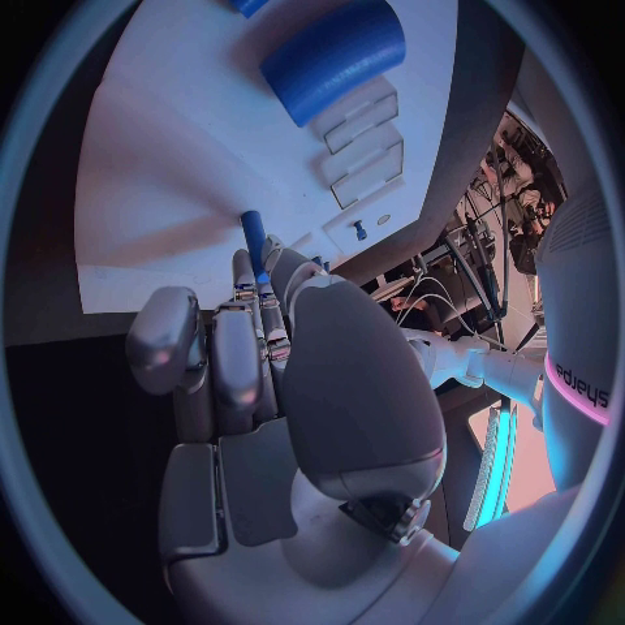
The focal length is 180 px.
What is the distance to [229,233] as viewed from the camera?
0.161m

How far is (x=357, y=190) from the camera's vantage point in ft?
0.479

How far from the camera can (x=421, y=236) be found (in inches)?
16.58

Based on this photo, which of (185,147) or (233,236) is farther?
(233,236)

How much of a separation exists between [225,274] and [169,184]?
0.141 metres

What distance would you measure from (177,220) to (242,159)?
0.227ft

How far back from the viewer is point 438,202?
26.5 centimetres

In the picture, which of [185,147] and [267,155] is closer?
[185,147]

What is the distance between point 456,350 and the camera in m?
0.323

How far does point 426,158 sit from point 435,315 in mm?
1523

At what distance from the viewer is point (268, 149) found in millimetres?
101

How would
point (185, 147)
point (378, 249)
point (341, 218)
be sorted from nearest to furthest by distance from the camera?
point (185, 147)
point (341, 218)
point (378, 249)

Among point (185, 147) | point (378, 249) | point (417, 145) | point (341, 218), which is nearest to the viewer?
point (185, 147)

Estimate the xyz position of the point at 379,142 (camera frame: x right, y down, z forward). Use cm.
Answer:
(5.5, -10.4, 10.4)

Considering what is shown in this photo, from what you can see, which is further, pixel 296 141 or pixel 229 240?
pixel 229 240

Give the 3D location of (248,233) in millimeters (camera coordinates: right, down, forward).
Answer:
(-50, -53, 137)

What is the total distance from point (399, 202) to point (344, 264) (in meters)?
0.191

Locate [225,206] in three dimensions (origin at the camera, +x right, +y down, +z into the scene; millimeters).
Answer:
(-70, -72, 130)

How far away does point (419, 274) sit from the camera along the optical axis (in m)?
1.251

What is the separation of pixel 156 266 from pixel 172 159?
0.358 ft

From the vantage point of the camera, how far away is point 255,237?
5.32 inches

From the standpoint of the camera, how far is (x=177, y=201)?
0.100 meters

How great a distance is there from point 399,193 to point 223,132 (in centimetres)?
21.9
